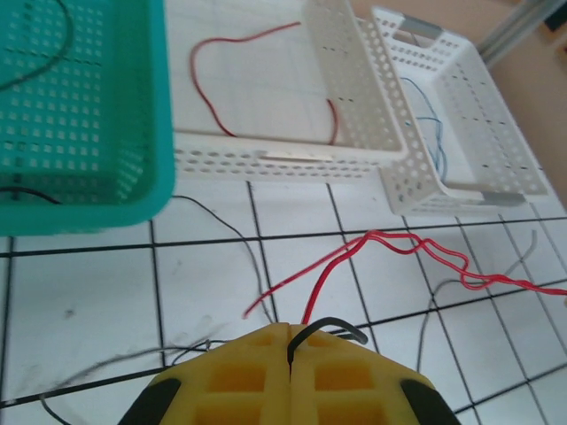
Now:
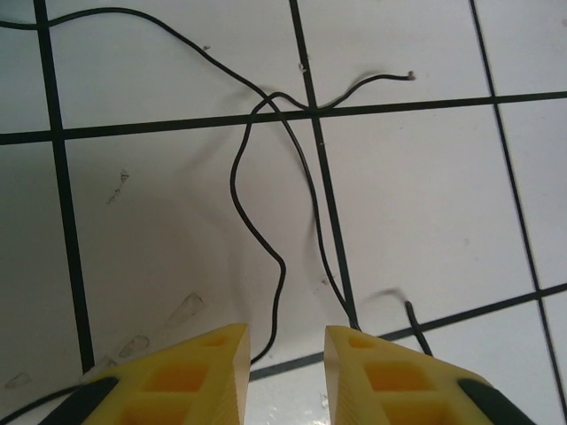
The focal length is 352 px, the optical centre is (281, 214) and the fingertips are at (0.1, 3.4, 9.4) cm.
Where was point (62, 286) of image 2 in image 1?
[151, 310]
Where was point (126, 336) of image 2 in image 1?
[177, 332]
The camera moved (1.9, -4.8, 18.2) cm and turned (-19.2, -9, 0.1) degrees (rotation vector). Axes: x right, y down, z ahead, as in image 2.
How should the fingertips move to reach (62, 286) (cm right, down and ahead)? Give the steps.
Same point in image 1: (151, 310)
Lens distortion: small
Corrected for the turn = (151, 310) rotated by (19.2, 9, -0.1) degrees = (214, 188)
Shift in x = 214 − 62 = 152 px
Pixels from centre = 214 − 281 = -67 px
Depth = (focal length × move right − pixels from centre × move ahead) ÷ shift = (352 × 1.9 − (-67) × 18.2) ÷ 152 = (668.8 − (-1219.4)) ÷ 152 = 1888.2 ÷ 152 = 12.4 cm
Right of the camera = (x − centre x) × depth ÷ focal length = (62 − 281) × 12.4 ÷ 352 = -7.7 cm
Down from the camera = (y − centre y) × depth ÷ focal length = (286 − 214) × 12.4 ÷ 352 = 2.5 cm
Offset = (right, down, depth) − fingertips = (-7.7, 2.5, 12.4) − (0.1, 3.4, 9.4) = (-7.8, -0.9, 3.0) cm
Between the fingers? no
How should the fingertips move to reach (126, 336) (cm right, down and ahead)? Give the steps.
Same point in image 1: (177, 332)
Lens distortion: small
Corrected for the turn = (177, 332) rotated by (19.2, 9, -0.1) degrees = (239, 208)
Shift in y = 208 − 336 = -128 px
Pixels from centre = 208 − 214 = -6 px
Depth = (focal length × move down − pixels from centre × move ahead) ÷ shift = (352 × (-4.8) − (-6) × 18.2) ÷ (-128) = (-1689.6 − (-109.2)) ÷ (-128) = -1580.4 ÷ (-128) = 12.3 cm
Right of the camera = (x − centre x) × depth ÷ focal length = (126 − 281) × 12.3 ÷ 352 = -5.4 cm
Down from the camera = (y − centre y) × depth ÷ focal length = (336 − 214) × 12.3 ÷ 352 = 4.3 cm
Offset = (right, down, depth) − fingertips = (-5.4, 4.3, 12.3) − (0.1, 3.4, 9.4) = (-5.5, 0.9, 2.9) cm
Between the fingers? no
